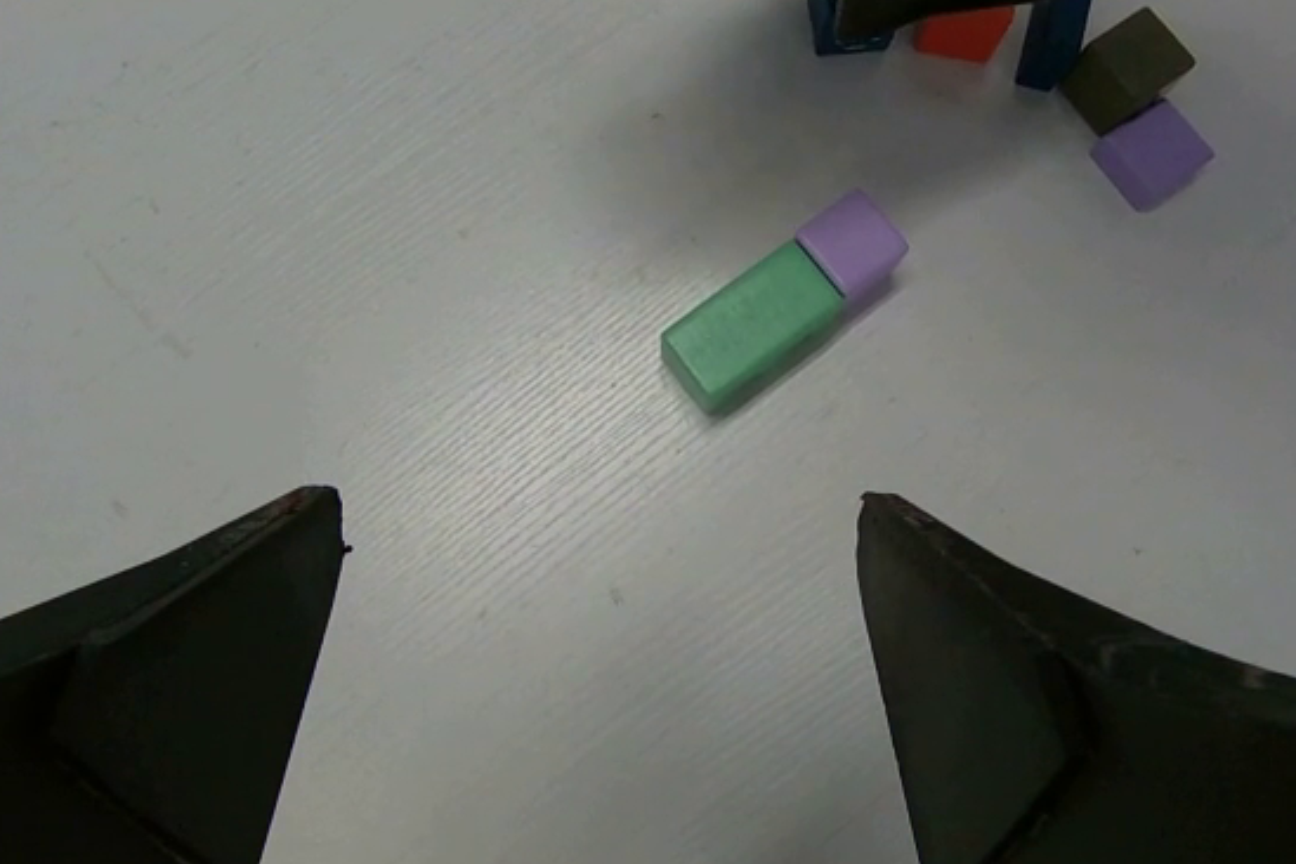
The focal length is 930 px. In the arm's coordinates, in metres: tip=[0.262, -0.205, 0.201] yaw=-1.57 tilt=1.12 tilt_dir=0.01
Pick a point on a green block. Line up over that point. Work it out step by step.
Green block: pixel (747, 334)
Spot straight below the gripper: (619, 576)
Error right in the image ≈ 0.044 m
Error up in the image ≈ 0.081 m
Image right, in the arm's axes = (cos(yaw), sin(yaw)) = (cos(-1.57), sin(-1.57)) = (0.001, -1.000)
Image up, in the arm's axes = (-sin(yaw), cos(yaw)) = (1.000, 0.001)
Move = error right × image right + error up × image up = 0.044 × (0.001, -1.000) + 0.081 × (1.000, 0.001) = (0.081, -0.044) m
Goal = tip + move = (0.262, -0.205) + (0.081, -0.044) = (0.343, -0.249) m
Length of the move = √(0.081² + (-0.044)²) = 0.092 m
Already lined up (within 0.02 m)? 0.092 ≥ 0.02, so no
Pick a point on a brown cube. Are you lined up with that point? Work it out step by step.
Brown cube: pixel (1124, 69)
Spot straight below the gripper: (619, 576)
Error right in the image ≈ 0.184 m
Error up in the image ≈ 0.181 m
Image right, in the arm's axes = (cos(yaw), sin(yaw)) = (cos(-1.57), sin(-1.57)) = (0.001, -1.000)
Image up, in the arm's axes = (-sin(yaw), cos(yaw)) = (1.000, 0.001)
Move = error right × image right + error up × image up = 0.184 × (0.001, -1.000) + 0.181 × (1.000, 0.001) = (0.181, -0.184) m
Goal = tip + move = (0.262, -0.205) + (0.181, -0.184) = (0.443, -0.389) m
Length of the move = √(0.181² + (-0.184)²) = 0.258 m
Lined up (within 0.02 m)? 0.258 ≥ 0.02, so no
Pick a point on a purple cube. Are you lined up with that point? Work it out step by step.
Purple cube: pixel (1155, 152)
Spot straight below the gripper: (619, 576)
Error right in the image ≈ 0.199 m
Error up in the image ≈ 0.155 m
Image right, in the arm's axes = (cos(yaw), sin(yaw)) = (cos(-1.57), sin(-1.57)) = (0.001, -1.000)
Image up, in the arm's axes = (-sin(yaw), cos(yaw)) = (1.000, 0.001)
Move = error right × image right + error up × image up = 0.199 × (0.001, -1.000) + 0.155 × (1.000, 0.001) = (0.155, -0.199) m
Goal = tip + move = (0.262, -0.205) + (0.155, -0.199) = (0.417, -0.404) m
Length of the move = √(0.155² + (-0.199)²) = 0.252 m
Lined up (within 0.02 m)? 0.252 ≥ 0.02, so no
